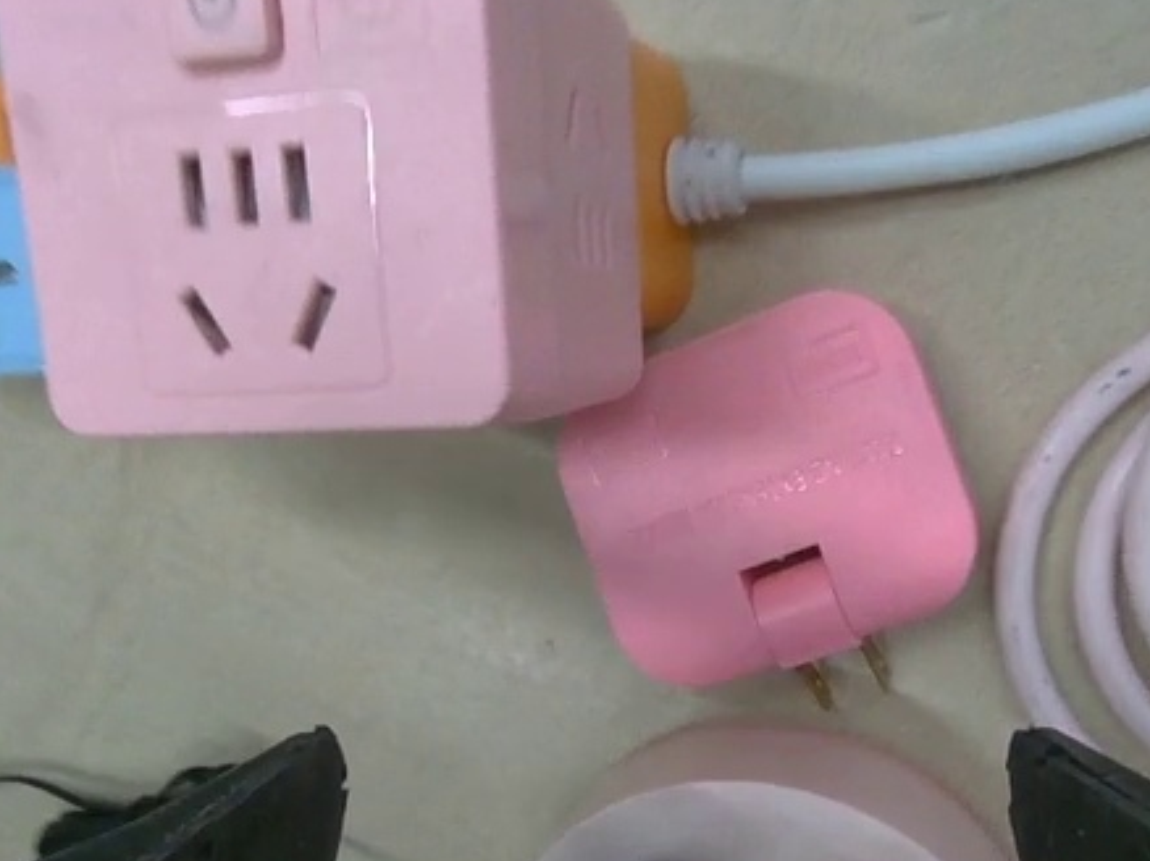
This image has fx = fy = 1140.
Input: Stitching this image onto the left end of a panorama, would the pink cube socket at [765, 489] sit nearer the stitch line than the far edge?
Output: yes
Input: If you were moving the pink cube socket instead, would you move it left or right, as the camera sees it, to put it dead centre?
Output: left
